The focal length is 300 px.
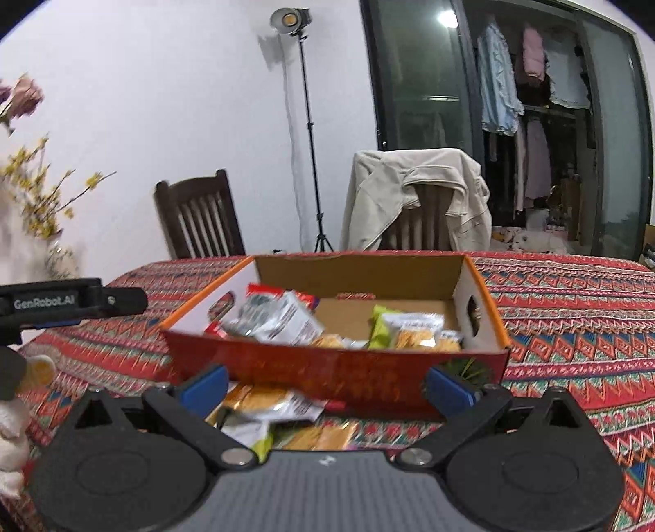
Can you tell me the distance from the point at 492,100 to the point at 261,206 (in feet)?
6.54

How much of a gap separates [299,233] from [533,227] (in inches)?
109.72

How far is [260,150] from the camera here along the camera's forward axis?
4.502 ft

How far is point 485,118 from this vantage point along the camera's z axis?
1.92 metres

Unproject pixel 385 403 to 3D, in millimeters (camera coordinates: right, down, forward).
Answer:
(47, 91, 241)

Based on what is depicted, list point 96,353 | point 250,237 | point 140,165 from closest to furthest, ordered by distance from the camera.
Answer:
point 96,353 < point 140,165 < point 250,237

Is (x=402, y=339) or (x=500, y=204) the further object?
(x=500, y=204)

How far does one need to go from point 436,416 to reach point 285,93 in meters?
1.83

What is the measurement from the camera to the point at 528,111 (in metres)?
2.16

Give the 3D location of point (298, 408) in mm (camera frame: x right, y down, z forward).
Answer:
(-23, 87, 221)

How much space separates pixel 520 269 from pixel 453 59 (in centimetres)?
180.6

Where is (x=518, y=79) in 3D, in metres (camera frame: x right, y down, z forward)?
(1.648, -1.876, 1.744)

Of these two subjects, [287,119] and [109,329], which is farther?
[287,119]

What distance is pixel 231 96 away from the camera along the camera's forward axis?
1107 mm

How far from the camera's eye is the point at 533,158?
7.716ft

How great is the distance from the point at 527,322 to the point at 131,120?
3.430ft

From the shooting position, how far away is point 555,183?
2.63 m

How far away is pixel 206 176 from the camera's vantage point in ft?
3.38

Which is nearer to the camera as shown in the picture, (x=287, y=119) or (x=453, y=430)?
(x=453, y=430)

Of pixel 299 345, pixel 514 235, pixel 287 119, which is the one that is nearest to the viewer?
pixel 299 345

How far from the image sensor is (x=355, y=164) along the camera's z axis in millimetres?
1074

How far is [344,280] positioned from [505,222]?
3.15 meters

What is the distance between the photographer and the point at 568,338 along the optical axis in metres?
0.29
